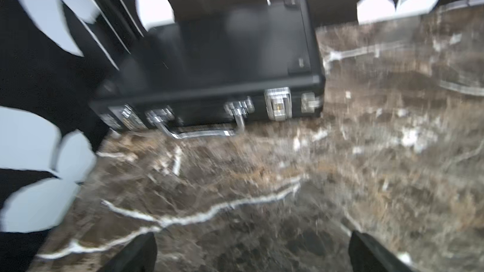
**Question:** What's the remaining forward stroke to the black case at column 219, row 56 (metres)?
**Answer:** Estimated 0.213 m.

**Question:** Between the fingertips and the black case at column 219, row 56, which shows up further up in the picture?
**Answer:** In the picture, the black case at column 219, row 56 appears further up.

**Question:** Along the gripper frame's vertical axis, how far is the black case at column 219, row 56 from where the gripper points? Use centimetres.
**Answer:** Move the gripper 4.7 cm up.

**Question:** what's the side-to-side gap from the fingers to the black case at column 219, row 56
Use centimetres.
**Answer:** 4.3 cm left, approximately.

